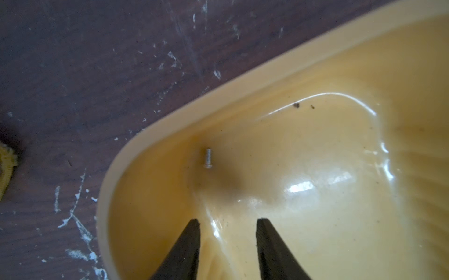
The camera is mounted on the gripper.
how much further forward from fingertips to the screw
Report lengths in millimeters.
36 millimetres
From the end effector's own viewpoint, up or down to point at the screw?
Up
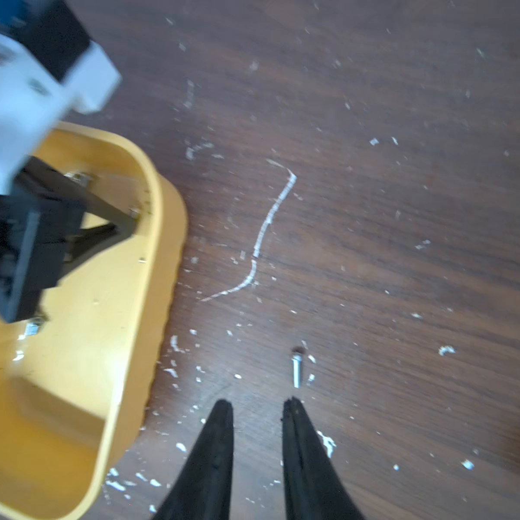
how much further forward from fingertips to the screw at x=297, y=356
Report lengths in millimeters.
104 millimetres
